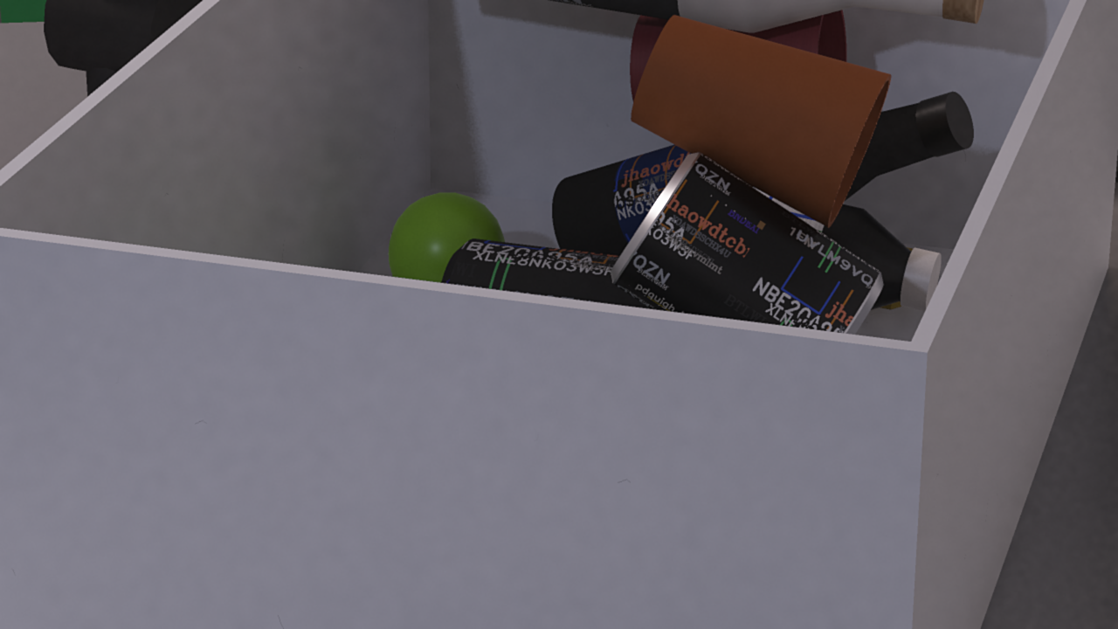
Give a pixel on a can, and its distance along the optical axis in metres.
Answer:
(741, 258), 1.504 metres

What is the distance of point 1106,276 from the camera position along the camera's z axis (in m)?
1.801

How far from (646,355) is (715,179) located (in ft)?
0.982

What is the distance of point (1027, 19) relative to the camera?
1.761 meters

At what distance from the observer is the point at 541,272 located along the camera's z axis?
63.68 inches

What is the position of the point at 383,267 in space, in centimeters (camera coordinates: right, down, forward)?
(-9.7, -2.6, 180.1)

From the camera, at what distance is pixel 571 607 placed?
4.221ft

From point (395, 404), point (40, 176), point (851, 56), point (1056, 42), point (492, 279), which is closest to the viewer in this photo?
point (395, 404)

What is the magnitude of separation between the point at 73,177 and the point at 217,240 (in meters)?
0.181

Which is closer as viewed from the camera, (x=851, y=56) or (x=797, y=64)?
(x=797, y=64)

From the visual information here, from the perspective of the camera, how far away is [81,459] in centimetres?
132.5

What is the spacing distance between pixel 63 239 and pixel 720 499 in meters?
0.278

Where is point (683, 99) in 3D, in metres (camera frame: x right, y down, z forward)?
(0.058, -0.101, 1.530)

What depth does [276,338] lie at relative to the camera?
4.184 ft

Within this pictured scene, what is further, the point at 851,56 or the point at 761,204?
the point at 851,56

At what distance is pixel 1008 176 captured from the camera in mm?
1357

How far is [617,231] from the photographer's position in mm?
1737

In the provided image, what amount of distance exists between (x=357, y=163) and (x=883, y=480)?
0.612m
